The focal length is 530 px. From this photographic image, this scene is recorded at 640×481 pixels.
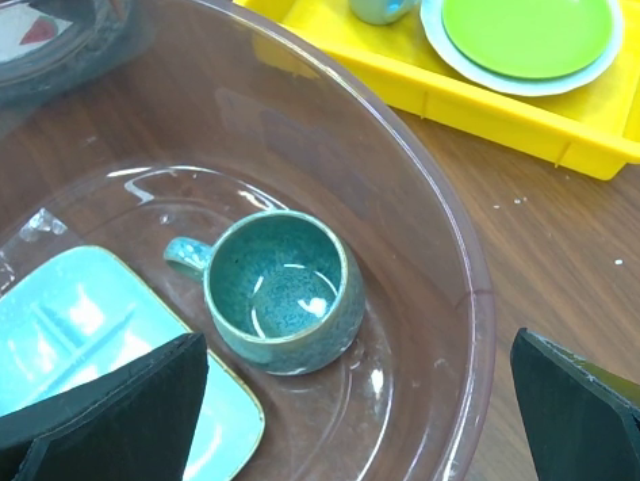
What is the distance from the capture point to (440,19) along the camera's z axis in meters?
0.487

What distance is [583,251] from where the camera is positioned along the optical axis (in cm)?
42.1

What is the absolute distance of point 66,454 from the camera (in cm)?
8.1

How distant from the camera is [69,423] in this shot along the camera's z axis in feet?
0.280

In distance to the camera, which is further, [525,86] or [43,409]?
[525,86]

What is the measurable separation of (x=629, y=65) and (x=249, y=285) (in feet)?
1.357

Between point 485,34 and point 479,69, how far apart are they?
42 mm

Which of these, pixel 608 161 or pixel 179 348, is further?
pixel 608 161

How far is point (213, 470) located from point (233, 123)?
253mm

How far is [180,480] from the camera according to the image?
0.128m

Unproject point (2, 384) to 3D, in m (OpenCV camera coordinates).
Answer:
(-0.226, 0.102, 0.387)

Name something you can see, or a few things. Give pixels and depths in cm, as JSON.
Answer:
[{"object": "mug", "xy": [282, 291], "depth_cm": 40.3}]

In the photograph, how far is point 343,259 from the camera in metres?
0.335

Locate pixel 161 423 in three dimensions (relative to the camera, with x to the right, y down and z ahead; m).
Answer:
(-0.035, 0.040, 0.117)

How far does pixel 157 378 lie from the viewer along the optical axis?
0.115 m

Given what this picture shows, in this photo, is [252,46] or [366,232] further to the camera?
[366,232]

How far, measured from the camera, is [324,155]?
0.371 metres

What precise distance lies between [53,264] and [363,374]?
25.0cm
